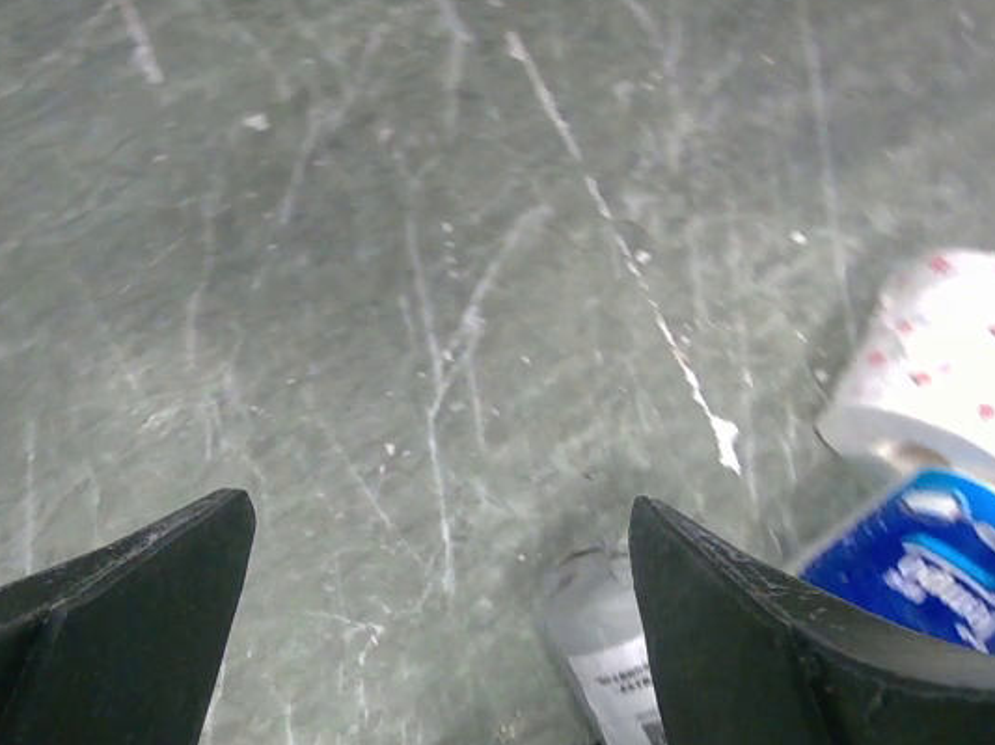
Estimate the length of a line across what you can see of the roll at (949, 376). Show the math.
Real span ≈ 12.3 cm
Endpoints: (930, 462), (979, 252)
Span in the image = √((979 - 930)² + (462 - 252)²) = 216 px
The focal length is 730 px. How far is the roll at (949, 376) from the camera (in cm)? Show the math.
Depth = focal length × real span / span in the image = 730 × 12.3 / 216 = 41.6 cm
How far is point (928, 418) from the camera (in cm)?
38.0
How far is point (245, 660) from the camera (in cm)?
41.2
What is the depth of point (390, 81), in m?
0.469
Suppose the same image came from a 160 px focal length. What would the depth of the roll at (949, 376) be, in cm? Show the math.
Depth = focal length × real span / span in the image = 160 × 12.3 / 216 = 9.1 cm
